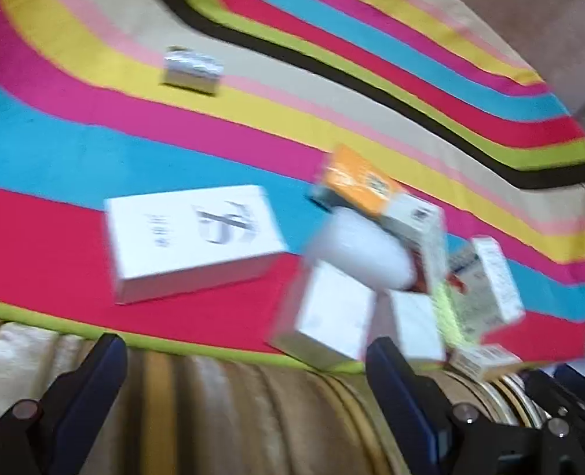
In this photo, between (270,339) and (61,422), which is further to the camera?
(270,339)

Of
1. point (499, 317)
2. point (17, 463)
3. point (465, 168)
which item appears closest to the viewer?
point (17, 463)

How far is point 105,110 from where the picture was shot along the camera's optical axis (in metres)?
0.213

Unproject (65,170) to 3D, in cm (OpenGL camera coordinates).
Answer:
(-13.4, 4.1, -18.0)

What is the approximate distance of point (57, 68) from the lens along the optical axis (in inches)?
7.60

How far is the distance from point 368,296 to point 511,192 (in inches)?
17.67

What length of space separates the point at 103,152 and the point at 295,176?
0.137 meters

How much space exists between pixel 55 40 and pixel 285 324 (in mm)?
250

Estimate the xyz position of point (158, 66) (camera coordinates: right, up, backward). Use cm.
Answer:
(-10.6, 14.2, -25.7)

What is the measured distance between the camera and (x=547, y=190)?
51.8 centimetres

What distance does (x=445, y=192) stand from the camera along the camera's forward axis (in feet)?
1.206

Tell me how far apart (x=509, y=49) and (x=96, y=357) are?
0.844m

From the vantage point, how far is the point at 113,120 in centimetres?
21.3

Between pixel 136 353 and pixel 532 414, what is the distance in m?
0.274

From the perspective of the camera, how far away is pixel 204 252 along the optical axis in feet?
0.521

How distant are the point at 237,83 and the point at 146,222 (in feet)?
0.629

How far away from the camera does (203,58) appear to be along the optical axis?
24.5cm

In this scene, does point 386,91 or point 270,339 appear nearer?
point 270,339

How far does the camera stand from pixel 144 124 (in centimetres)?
22.4

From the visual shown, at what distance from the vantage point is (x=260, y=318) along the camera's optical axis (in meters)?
0.195

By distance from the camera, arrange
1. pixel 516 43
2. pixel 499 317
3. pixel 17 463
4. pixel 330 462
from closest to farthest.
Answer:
1. pixel 17 463
2. pixel 330 462
3. pixel 499 317
4. pixel 516 43

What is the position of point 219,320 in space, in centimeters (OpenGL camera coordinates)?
(-3.8, -4.4, -18.3)

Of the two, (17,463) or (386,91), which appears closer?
(17,463)
